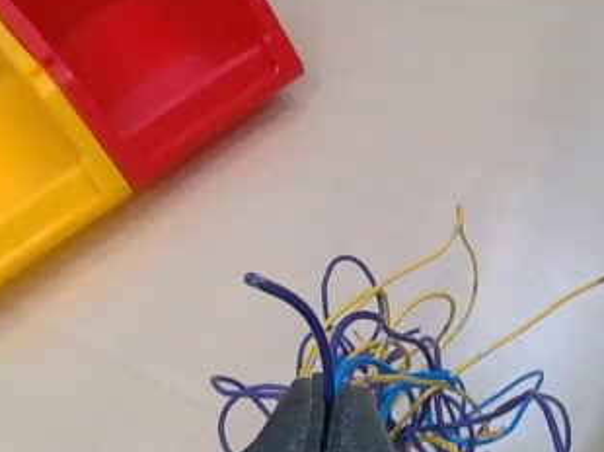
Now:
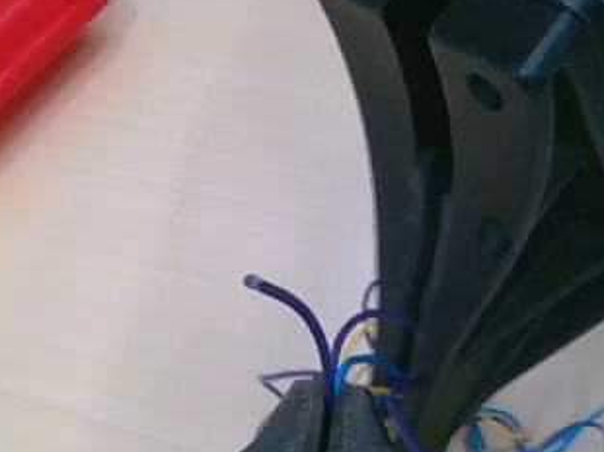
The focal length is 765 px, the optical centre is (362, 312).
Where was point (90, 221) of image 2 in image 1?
[255, 251]
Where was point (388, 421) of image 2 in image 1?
moved
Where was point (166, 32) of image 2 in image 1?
[344, 105]
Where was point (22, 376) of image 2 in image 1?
[175, 373]
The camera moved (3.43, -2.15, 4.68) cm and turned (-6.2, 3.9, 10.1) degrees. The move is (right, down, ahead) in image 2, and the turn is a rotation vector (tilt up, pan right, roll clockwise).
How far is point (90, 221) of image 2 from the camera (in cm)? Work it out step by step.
In image 1: (255, 251)
Lens distortion: small
With the camera's turn undone = (255, 251) rotated by (6.2, -3.9, -10.1) degrees = (183, 191)
Disparity in x = 183 - 90 = 93 px
Pixels from centre = 183 - 362 = -179 px
Depth = (focal length * move right - pixels from centre * move ahead) / disparity = (765 * 3.43 - (-179) * 4.68) / 93 = (2623.95 - (-837.72)) / 93 = 3461.67 / 93 = 37.2 cm
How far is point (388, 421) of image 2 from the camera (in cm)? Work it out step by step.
In image 1: it moved, so can't triangulate
Depth ~ 18.8 cm
